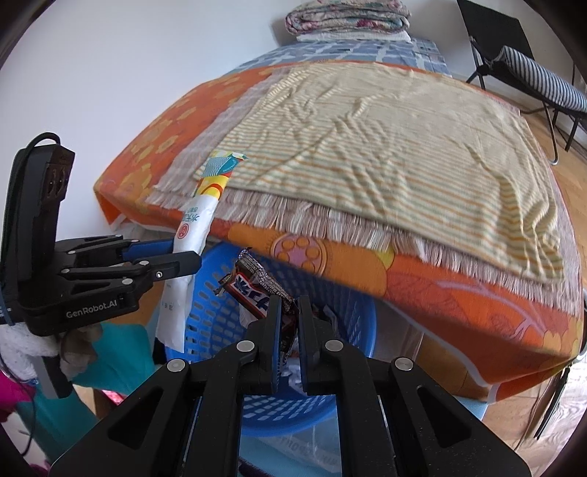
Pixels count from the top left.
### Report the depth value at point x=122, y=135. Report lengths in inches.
23.6 inches

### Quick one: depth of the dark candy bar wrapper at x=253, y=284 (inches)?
5.6 inches

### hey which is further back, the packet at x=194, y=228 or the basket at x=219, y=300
the basket

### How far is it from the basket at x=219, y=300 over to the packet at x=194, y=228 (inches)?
7.9 inches

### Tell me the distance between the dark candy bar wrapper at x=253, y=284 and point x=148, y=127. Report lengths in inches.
33.4 inches

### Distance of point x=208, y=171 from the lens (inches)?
7.8 inches

